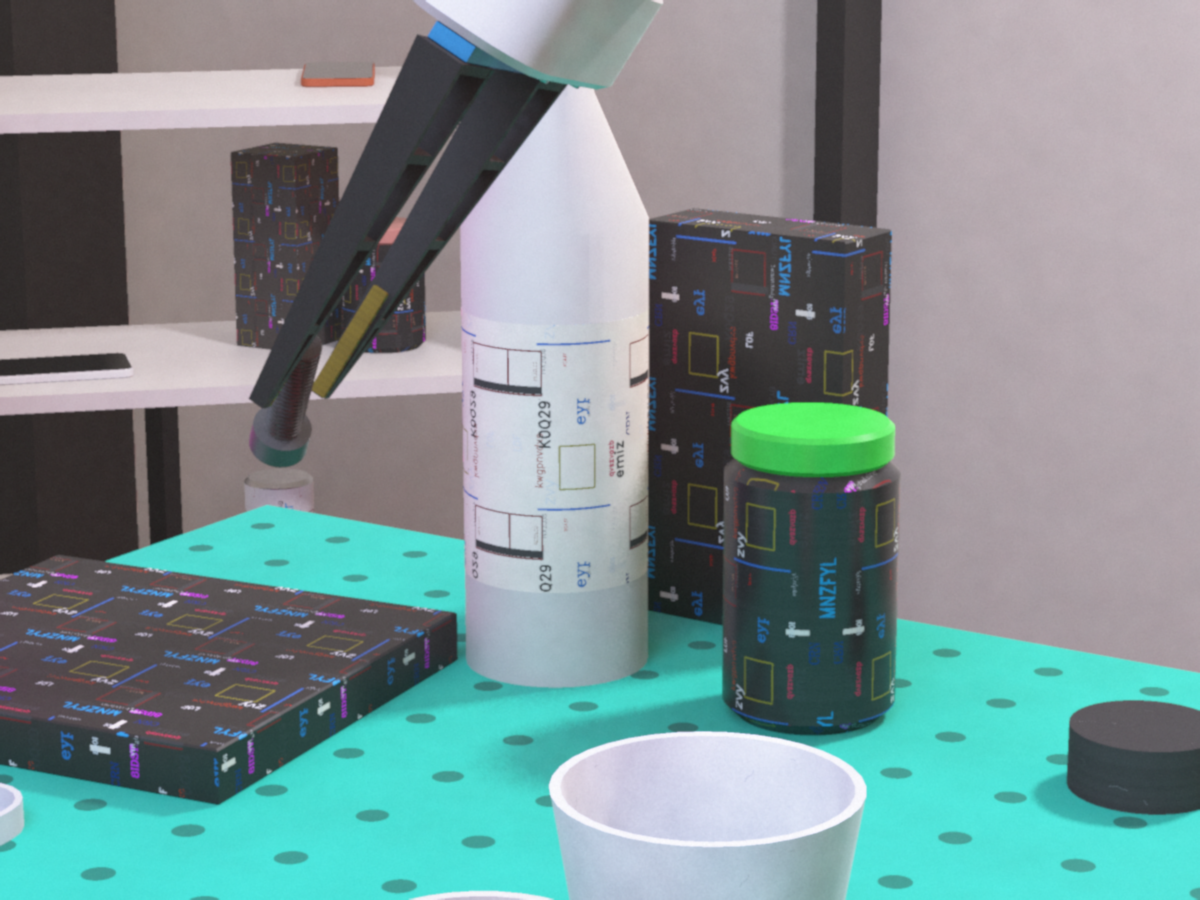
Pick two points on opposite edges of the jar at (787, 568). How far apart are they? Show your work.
Actual span ≈ 6.7 cm
Edge pixels: (723, 568), (897, 570)
Span in the image = √((897 − 723)² + (570 − 568)²) = 174 px
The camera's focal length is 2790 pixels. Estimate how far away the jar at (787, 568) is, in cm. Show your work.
Depth = focal length × actual span / span in the image = 2790 × 6.7 / 174 = 107.4 cm
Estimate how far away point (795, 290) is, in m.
1.16
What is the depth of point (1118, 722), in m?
1.02
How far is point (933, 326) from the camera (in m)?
3.73
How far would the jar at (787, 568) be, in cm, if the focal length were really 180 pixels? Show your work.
Depth = focal length × actual span / span in the image = 180 × 6.7 / 174 = 6.9 cm
